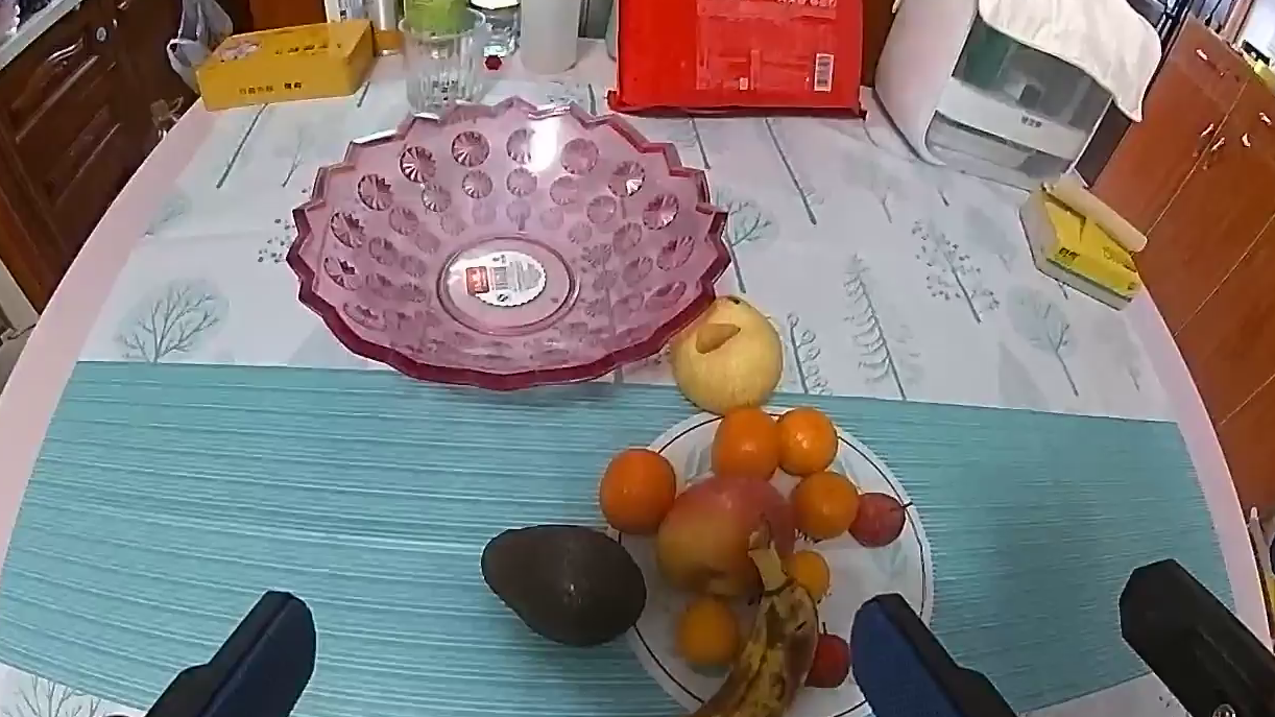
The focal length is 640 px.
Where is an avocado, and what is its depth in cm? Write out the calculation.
Position in the image: (564, 582)
Edges: (487, 586), (646, 586)
Span in pixels = 646 - 487 = 159 px
Real span ≈ 7.5 cm
Depth = focal length × real span / span in pixels = 640 × 7.5 / 159 = 30.2 cm
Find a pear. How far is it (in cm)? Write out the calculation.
Position in the image: (728, 358)
Edges: (688, 401), (770, 321)
Span in pixels = √((770 - 688)² + (401 - 321)²) = 115 px
Real span ≈ 6.9 cm
Depth = focal length × real span / span in pixels = 640 × 6.9 / 115 = 38.4 cm
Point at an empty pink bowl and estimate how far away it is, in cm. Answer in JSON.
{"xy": [512, 243], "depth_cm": 46.4}
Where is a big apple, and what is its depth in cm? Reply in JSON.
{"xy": [721, 535], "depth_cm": 28.9}
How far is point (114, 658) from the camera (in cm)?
27.8
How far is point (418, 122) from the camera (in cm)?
43.9
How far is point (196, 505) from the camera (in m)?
0.335
